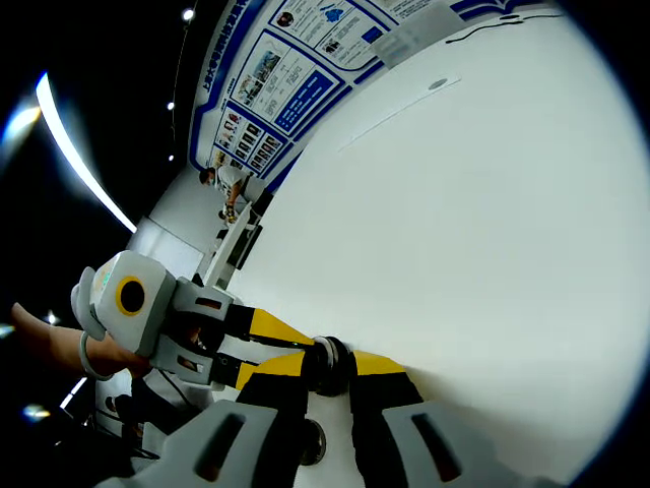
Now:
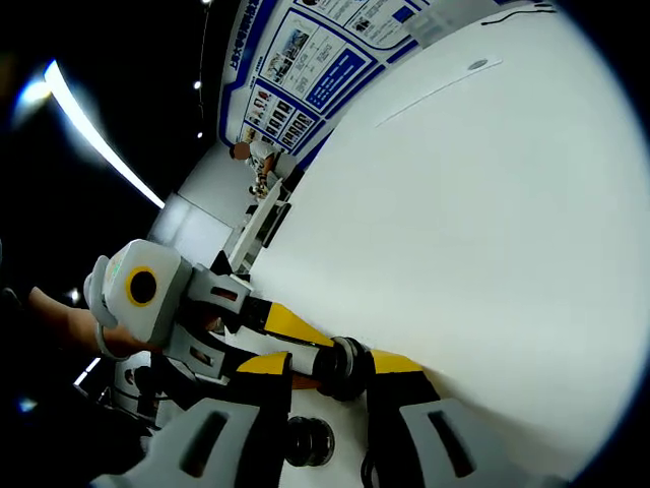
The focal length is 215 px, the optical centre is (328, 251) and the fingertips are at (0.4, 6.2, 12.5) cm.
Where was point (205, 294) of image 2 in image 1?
[190, 304]
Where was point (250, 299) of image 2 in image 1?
[234, 306]
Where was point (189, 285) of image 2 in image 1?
[174, 297]
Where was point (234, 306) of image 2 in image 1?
[218, 314]
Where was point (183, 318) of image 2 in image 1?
[168, 330]
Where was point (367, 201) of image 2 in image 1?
[335, 217]
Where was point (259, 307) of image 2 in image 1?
[242, 314]
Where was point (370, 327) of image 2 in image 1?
[349, 330]
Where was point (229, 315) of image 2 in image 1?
[213, 323]
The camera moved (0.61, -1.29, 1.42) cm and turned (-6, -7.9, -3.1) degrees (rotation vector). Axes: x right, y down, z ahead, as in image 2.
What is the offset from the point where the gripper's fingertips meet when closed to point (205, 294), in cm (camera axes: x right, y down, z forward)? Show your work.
In image 1: (190, 304)
Lens distortion: too large to triangulate
Estimated depth ≈ 14.2 cm
Right of the camera ≈ -9.4 cm
Down from the camera ≈ 3.3 cm
Offset = (right, down, depth) − fingertips = (-9.4, 3.3, 14.2) − (0.4, 6.2, 12.5) = (-9.8, -2.9, 1.7) cm
Between the fingers? no
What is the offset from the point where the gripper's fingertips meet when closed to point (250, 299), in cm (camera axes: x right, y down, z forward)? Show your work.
In image 1: (234, 306)
Lens distortion: small
With the camera's turn undone = (234, 306) rotated by (6, 7.9, 3.1) degrees = (267, 276)
Shift in y = 276 − 299 = -23 px
Pixels from centre = 276 − 251 = 25 px
Depth = (focal length × move down − pixels from centre × move ahead) / shift = (215 × (-1.29) − 25 × 1.42) / (-23) = (-277.35 − 35.5) / (-23) = -312.85 / (-23) = 13.6 cm
Right of the camera ≈ -5.3 cm
Down from the camera ≈ 3.3 cm
Offset = (right, down, depth) − fingertips = (-5.3, 3.3, 13.6) − (0.4, 6.2, 12.5) = (-5.7, -2.9, 1.1) cm
Between the fingers? no
